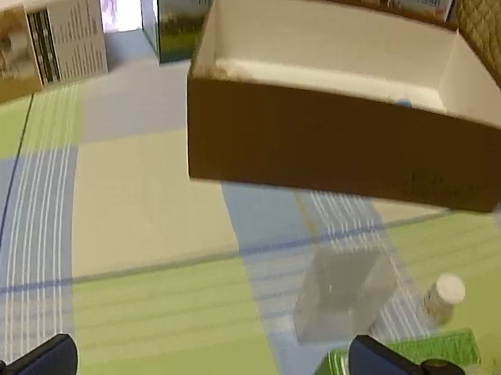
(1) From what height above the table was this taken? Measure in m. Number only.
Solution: 0.303
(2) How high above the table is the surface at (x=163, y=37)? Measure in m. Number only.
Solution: 0.045
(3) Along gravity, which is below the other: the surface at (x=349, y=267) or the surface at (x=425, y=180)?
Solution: surface at (x=425, y=180)
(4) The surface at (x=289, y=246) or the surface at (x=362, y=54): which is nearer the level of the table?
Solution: surface at (x=289, y=246)
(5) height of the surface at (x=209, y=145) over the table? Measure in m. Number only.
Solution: 0.047
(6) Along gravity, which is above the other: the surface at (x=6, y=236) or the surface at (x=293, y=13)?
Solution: surface at (x=293, y=13)
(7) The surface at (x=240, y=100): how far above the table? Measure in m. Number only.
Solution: 0.102
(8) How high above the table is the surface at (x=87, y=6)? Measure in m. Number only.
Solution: 0.111
